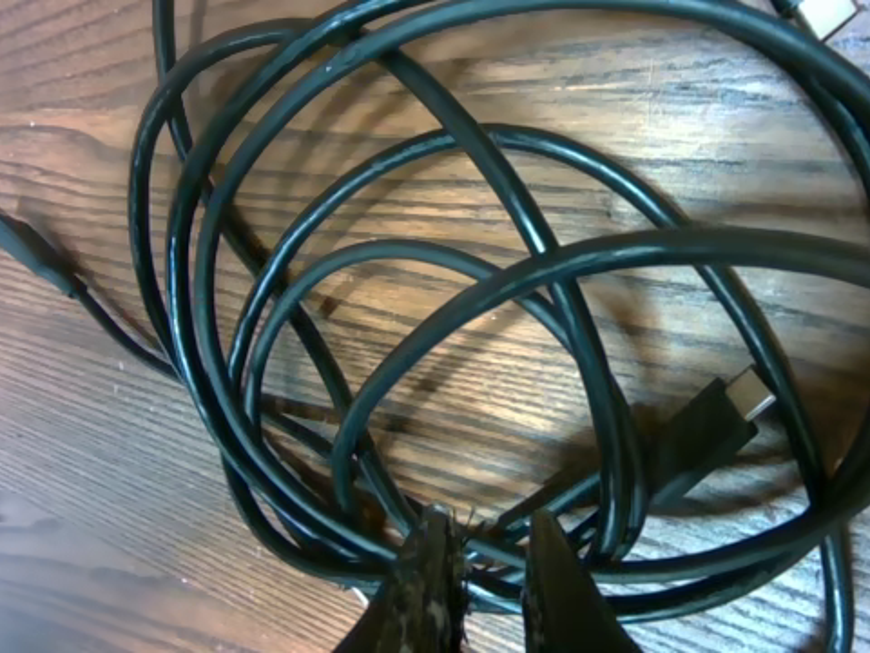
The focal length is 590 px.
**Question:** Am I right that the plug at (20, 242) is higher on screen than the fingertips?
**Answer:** yes

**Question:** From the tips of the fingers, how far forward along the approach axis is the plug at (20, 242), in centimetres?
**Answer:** about 11.9 centimetres

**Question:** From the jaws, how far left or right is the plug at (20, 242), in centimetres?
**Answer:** 16.8 centimetres to the left

